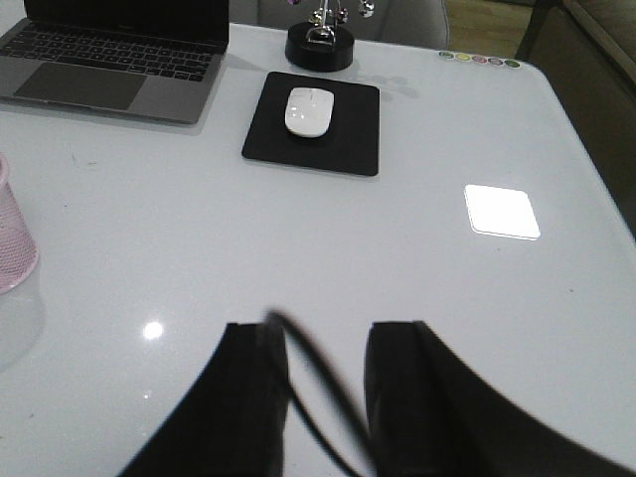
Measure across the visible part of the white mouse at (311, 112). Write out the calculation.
Actual size ≈ 5.5 cm
Opposite edges: (286, 108), (330, 115)
Size in the image = √((330 − 286)² + (115 − 108)²) = 45 px
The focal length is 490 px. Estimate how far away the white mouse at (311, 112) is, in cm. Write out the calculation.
Depth = focal length × actual size / size in the image = 490 × 5.5 / 45 = 59.9 cm
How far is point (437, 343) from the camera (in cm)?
10.0
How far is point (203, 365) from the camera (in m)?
0.389
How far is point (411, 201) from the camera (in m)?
0.552
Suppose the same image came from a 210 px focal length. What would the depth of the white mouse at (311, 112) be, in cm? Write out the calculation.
Depth = focal length × actual size / size in the image = 210 × 5.5 / 45 = 25.7 cm
